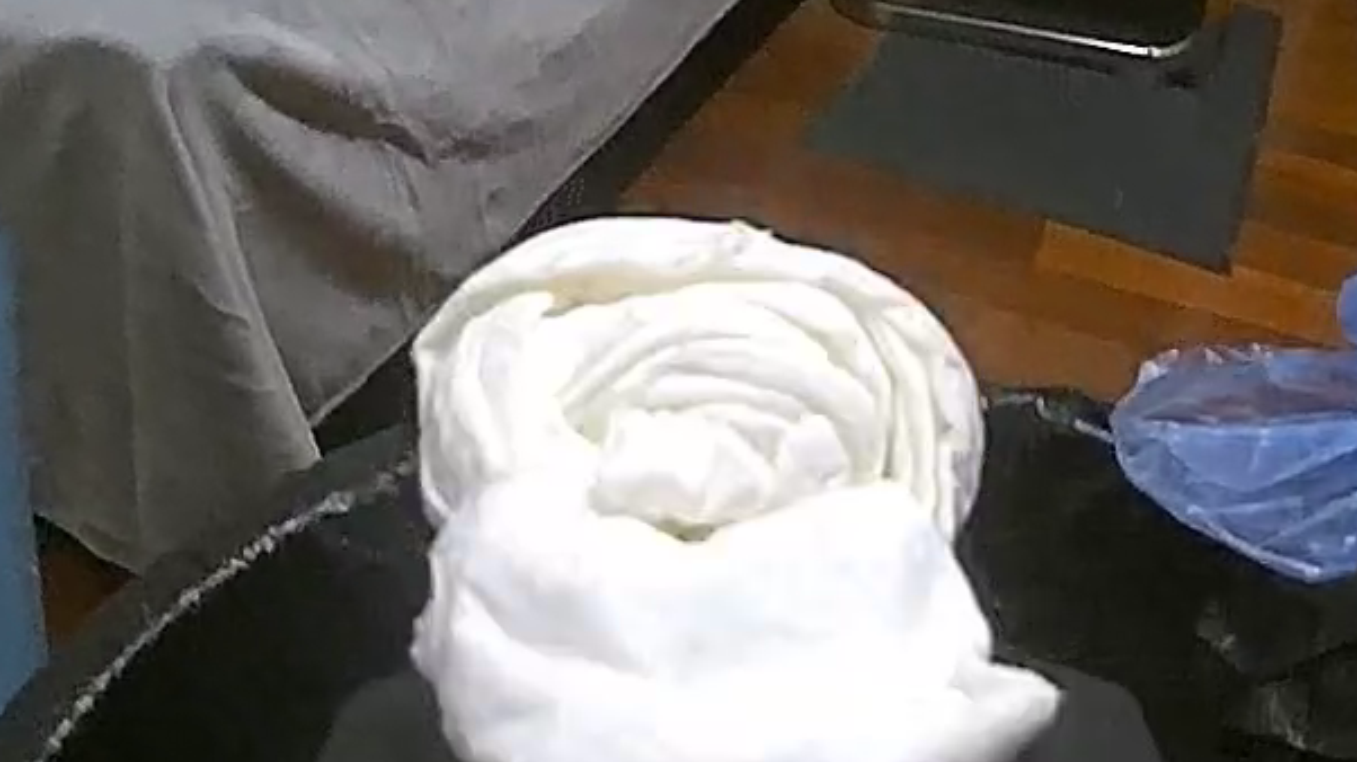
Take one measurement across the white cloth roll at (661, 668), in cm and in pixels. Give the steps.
True size ~ 3.8 cm
Endpoints: (444, 724), (971, 590)
Apparent size = sqrt((971 - 444)**2 + (724 - 590)**2) = 544 px
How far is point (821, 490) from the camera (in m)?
0.103
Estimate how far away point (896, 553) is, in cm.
9.4
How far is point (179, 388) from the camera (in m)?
0.727
